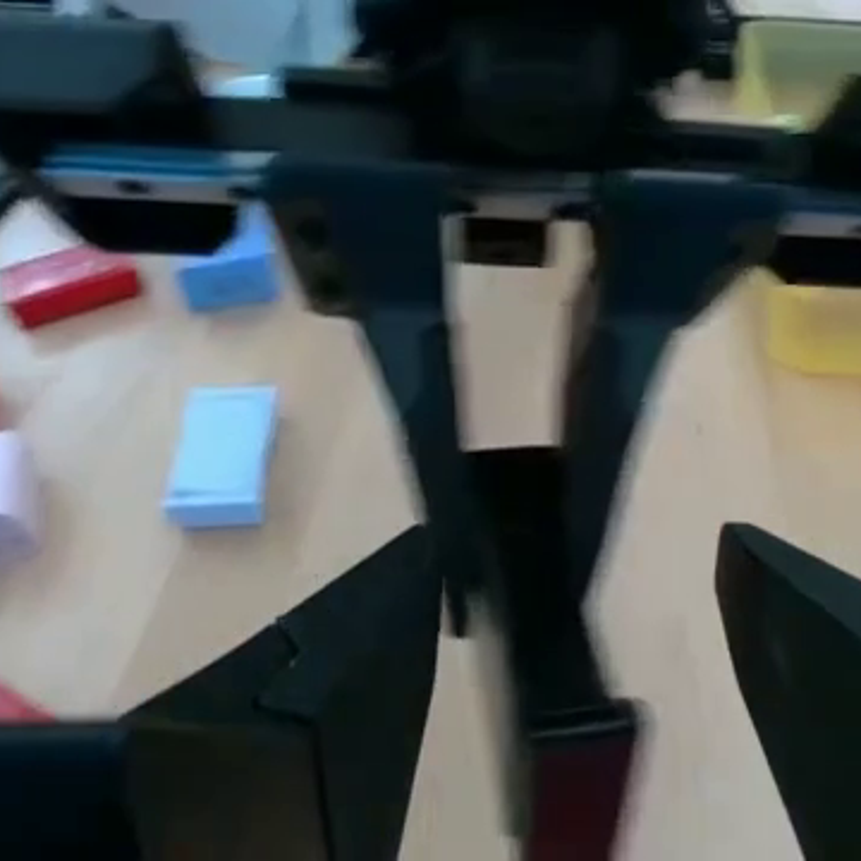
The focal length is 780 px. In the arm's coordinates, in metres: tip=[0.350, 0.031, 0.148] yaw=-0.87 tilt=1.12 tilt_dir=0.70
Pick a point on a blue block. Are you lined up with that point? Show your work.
Blue block: at (218, 474)
Going straight down, the gripper lands at: (586, 589)
Gap right in the picture ≈ -0.127 m
Gap up in the picture ≈ 0.132 m
Picture right, in the arm's axes = (cos(yaw), sin(yaw)) = (cos(-0.87), sin(-0.87)) = (0.645, -0.764)
Picture up, in the arm's axes = (-sin(yaw), cos(yaw)) = (0.764, 0.645)
Move = gap right × picture right + gap up × picture up = -0.127 × (0.645, -0.764) + 0.132 × (0.764, 0.645) = (0.019, 0.182) m
New position = tip + move = (0.350, 0.031) + (0.019, 0.182) = (0.369, 0.213) m
Distance to move = √(0.019² + 0.182²) = 0.183 m
Lined up (within 0.02 m)? 0.183 ≥ 0.02, so no
